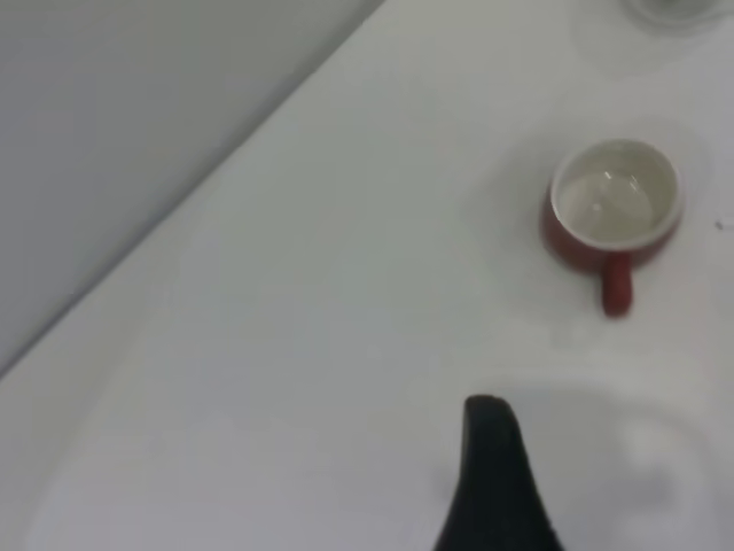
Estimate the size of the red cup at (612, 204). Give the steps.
True size ≈ 9.8 cm
Edges: (577, 267), (646, 144)
Size in the image = √((646 − 577)² + (267 − 144)²) = 141 px
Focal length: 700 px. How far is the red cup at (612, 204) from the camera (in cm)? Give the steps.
Distance = focal length × true size / size in the image = 700 × 9.8 / 141 = 48.7 cm
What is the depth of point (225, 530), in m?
0.58
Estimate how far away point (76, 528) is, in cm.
61.5
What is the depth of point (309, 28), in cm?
63.0
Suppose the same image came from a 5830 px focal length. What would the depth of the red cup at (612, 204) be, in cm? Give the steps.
Distance = focal length × true size / size in the image = 5830 × 9.8 / 141 = 405.2 cm
